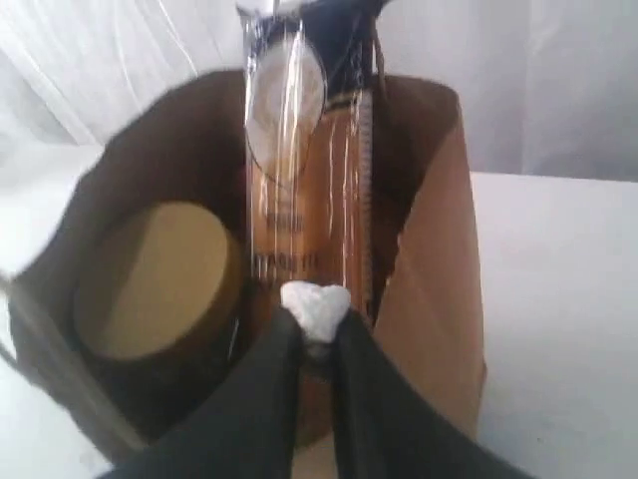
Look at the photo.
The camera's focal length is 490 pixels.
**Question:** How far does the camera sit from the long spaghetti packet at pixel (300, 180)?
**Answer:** 25.9 centimeters

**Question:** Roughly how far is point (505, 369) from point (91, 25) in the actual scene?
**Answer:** 71.0 centimeters

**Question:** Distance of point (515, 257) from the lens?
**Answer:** 47.9 centimeters

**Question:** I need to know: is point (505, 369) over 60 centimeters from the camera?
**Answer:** no

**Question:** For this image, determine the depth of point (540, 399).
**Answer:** 39.5 centimeters

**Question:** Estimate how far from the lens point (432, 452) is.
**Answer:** 6.3 centimeters

